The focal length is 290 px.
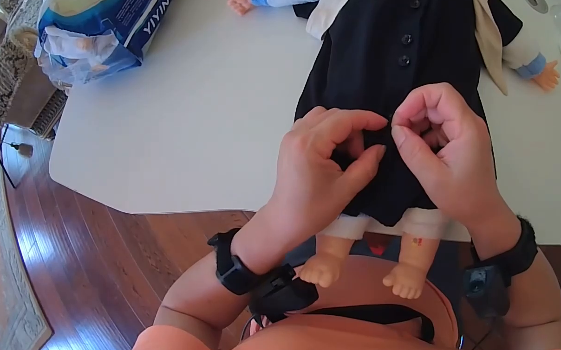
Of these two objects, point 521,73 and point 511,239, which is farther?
point 521,73

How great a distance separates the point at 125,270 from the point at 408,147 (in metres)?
1.322

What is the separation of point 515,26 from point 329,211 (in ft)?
1.059

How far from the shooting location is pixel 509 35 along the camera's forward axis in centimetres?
22.7

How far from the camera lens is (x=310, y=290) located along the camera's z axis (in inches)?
9.59

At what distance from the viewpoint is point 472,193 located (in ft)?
0.528

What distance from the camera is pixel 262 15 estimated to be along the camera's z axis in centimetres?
34.7

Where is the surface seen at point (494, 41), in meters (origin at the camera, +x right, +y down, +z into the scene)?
(0.246, -0.153, 0.236)

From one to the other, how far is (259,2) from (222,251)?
30.1cm

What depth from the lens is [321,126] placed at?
0.629ft

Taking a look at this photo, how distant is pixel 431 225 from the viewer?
22.8 centimetres

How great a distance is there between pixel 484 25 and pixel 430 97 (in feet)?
0.594

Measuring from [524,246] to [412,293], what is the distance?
0.354ft

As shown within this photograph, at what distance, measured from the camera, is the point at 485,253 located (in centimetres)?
18.5

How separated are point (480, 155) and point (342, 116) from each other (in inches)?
3.99

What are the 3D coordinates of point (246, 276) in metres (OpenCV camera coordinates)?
(-0.031, 0.087, 0.234)

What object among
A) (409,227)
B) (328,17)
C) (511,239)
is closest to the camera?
(511,239)

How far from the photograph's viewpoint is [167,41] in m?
0.358

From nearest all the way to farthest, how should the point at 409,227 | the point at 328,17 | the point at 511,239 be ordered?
the point at 511,239 < the point at 409,227 < the point at 328,17

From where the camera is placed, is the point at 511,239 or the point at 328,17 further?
the point at 328,17

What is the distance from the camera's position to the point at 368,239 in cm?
49.3

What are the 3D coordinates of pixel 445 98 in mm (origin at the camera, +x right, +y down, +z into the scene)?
(108, -49, 161)
